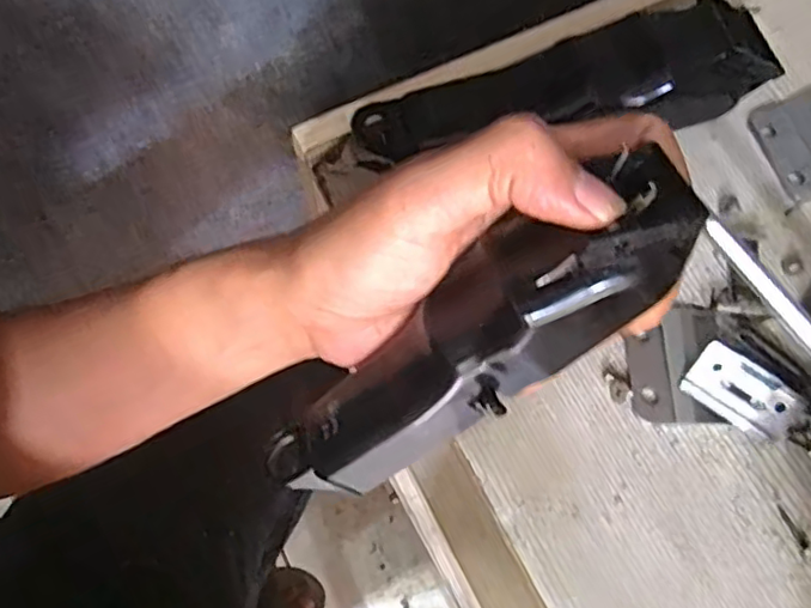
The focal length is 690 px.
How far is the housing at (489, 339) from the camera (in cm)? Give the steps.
Opposite edges: (274, 477), (689, 183)
Actual size ≈ 16.5 cm
Apparent size = √((689 − 274)² + (477 − 183)²) = 509 px
Distance = focal length × actual size ÷ apparent size = 690 × 16.5 ÷ 509 = 22.4 cm
